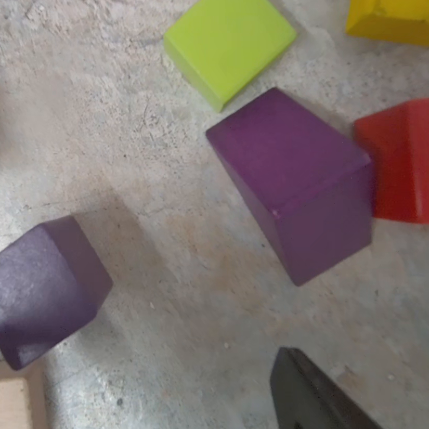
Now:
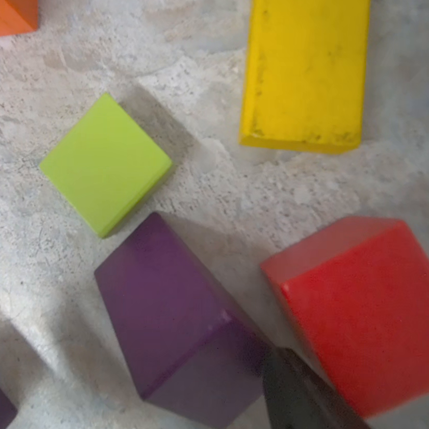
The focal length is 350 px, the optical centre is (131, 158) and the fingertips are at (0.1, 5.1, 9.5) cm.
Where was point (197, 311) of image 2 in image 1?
[331, 156]
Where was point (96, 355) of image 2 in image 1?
[196, 222]
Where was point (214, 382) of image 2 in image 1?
[330, 226]
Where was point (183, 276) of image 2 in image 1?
[308, 133]
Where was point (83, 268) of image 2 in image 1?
[187, 143]
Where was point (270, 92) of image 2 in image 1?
out of view
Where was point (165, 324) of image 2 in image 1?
[297, 167]
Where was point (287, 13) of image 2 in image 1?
out of view
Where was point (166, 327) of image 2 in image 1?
[298, 169]
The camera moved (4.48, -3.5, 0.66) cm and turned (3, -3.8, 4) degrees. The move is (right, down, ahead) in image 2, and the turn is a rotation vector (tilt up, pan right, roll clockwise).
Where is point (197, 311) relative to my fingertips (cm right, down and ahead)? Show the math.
Match in image 1: (331, 156)
Lens distortion: small
Corrected for the turn = (331, 156) rotated by (-3, 3.8, -4) degrees = (363, 159)
Shift in x = 363 − 197 = 166 px
Pixels from centre = 363 − 131 = 232 px
Depth = (focal length × move right − pixels from centre × move ahead) / shift = (350 × 4.48 − 232 × 0.66) / 166 = (1568 − 153.12) / 166 = 1414.88 / 166 = 8.5 cm
Right of the camera ≈ 1.6 cm
Down from the camera ≈ 3.5 cm
Offset = (right, down, depth) − fingertips = (1.6, 3.5, 8.5) − (0.1, 5.1, 9.5) = (1.5, -1.6, -1.0) cm
Between the fingers? no
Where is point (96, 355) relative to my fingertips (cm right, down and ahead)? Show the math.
Match in image 1: (196, 222)
Lens distortion: small
Corrected for the turn = (196, 222) rotated by (-3, 3.8, -4) degrees = (226, 237)
Shift in x = 226 − 96 = 130 px
Pixels from centre = 226 − 131 = 95 px
Depth = (focal length × move right − pixels from centre × move ahead) / shift = (350 × 4.48 − 95 × 0.66) / 130 = (1568 − 62.7) / 130 = 1505.3 / 130 = 11.6 cm
Right of the camera ≈ -1.1 cm
Down from the camera ≈ 6.1 cm
Offset = (right, down, depth) − fingertips = (-1.1, 6.1, 11.6) − (0.1, 5.1, 9.5) = (-1.2, 1.0, 2.1) cm
Between the fingers? no
